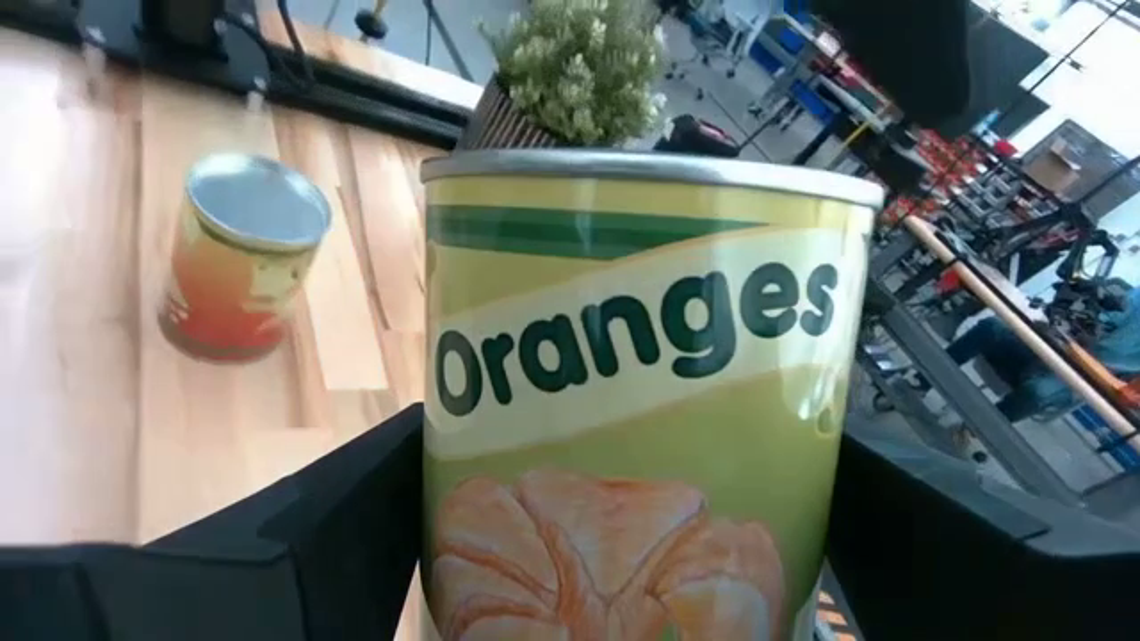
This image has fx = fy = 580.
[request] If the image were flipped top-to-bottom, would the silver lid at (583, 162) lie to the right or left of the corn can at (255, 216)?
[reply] right
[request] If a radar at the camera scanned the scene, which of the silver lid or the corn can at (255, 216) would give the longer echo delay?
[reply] the corn can
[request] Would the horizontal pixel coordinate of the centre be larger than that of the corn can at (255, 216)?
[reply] yes
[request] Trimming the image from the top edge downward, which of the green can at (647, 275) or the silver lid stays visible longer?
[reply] the green can
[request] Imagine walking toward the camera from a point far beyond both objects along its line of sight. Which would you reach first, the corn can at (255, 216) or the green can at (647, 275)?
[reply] the corn can
